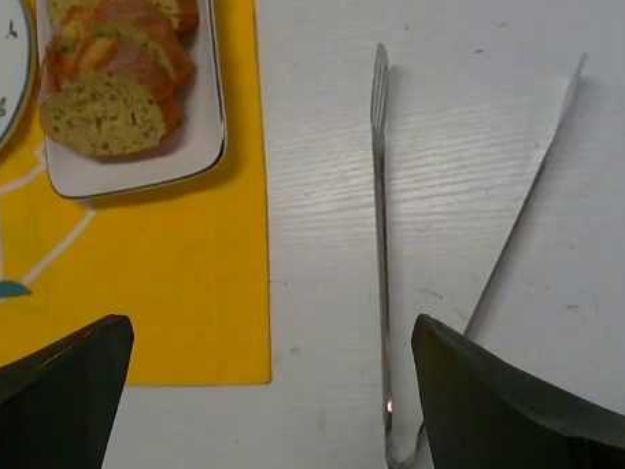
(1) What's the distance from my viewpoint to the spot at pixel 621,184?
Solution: It's 0.327 m away.
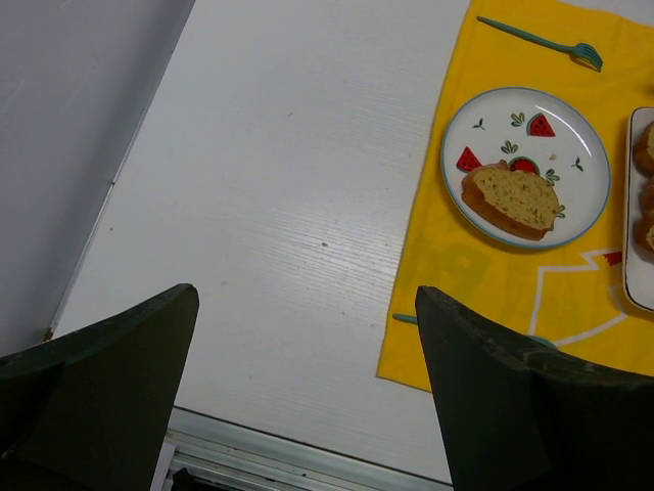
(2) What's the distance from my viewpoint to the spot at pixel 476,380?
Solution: It's 0.094 m away.
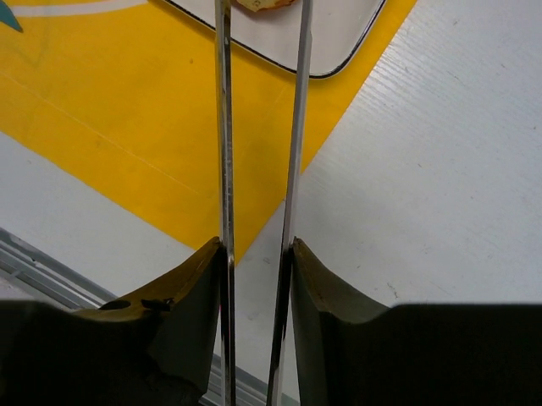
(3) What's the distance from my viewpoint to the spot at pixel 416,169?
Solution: It's 0.232 m away.
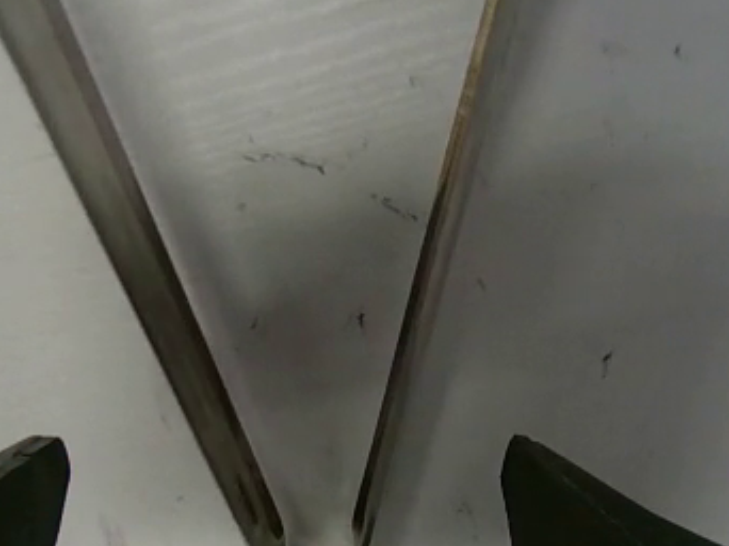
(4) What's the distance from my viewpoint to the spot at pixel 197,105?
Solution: It's 0.158 m away.
